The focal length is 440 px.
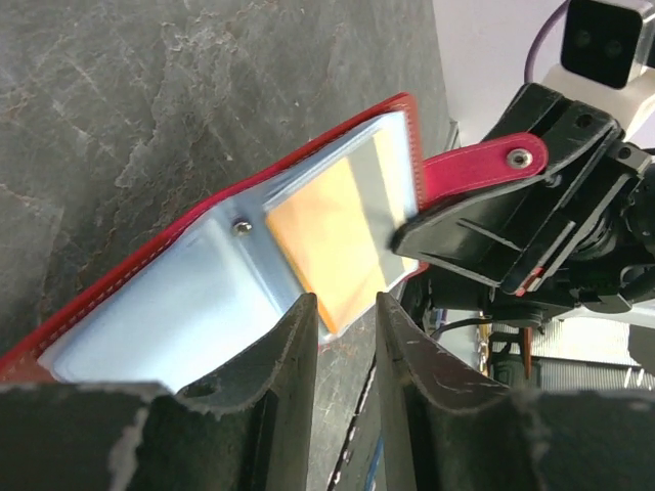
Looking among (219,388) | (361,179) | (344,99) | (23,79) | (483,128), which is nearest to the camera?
(219,388)

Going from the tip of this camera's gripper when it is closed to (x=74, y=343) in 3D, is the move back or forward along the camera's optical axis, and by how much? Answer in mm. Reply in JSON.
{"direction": "back", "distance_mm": 28}

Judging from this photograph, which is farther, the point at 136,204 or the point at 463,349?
the point at 463,349

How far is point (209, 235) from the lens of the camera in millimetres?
142

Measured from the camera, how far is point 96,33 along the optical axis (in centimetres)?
14.7

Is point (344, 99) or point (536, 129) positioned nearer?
point (536, 129)

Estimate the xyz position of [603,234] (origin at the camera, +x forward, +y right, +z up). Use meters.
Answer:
(0.272, 0.176, 0.007)

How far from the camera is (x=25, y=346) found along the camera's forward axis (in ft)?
0.38

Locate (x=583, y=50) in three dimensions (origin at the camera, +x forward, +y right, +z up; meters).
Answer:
(0.226, 0.136, 0.104)

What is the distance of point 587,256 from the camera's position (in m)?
0.29

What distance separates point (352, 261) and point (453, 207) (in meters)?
0.05

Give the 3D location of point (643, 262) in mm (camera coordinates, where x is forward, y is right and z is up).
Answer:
(295, 221, -12)

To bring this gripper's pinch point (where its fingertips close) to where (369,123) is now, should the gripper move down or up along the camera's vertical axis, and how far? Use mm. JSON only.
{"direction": "up", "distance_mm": 61}

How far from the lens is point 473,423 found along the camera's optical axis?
1.63 inches

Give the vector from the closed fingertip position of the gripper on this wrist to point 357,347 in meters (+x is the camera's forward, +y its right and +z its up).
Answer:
(0.194, 0.018, -0.060)

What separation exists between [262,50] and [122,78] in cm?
9.1

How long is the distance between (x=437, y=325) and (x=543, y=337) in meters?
4.47

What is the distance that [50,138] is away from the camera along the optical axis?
135 mm

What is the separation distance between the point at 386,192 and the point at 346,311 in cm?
5.6

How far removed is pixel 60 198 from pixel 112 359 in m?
0.05

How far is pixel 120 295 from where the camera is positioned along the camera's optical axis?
12.7 cm

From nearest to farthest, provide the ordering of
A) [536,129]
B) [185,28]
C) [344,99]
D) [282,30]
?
[185,28] → [536,129] → [282,30] → [344,99]

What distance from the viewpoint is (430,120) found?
1.776 feet

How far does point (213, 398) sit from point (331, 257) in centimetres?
10.6

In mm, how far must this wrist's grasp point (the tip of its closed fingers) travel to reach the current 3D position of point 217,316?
44

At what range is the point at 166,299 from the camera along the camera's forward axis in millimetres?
137

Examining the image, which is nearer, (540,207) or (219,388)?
(219,388)
